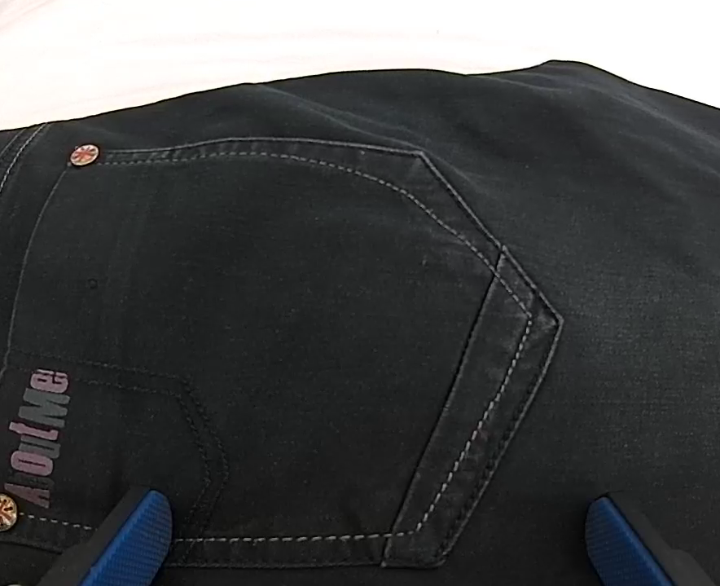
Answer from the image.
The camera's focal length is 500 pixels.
What's the depth to the surface at column 549, row 277 (meters)?
Answer:
0.130
Of the surface at column 169, row 158 and the surface at column 194, row 344, which is a longer way from the camera?
Answer:
surface at column 169, row 158
I'd like to know the distance between the surface at column 549, row 277 and the surface at column 383, row 190. In meters, please.
Answer:
0.053
From the camera, how far is the surface at column 133, row 345 (meters)?
Answer:
0.126
If I'm looking through this camera, how far away is the surface at column 428, row 434 (meters)?
Answer:
0.112
At what distance from the camera does the surface at column 383, row 190 appear (meters)?
Answer:
0.144
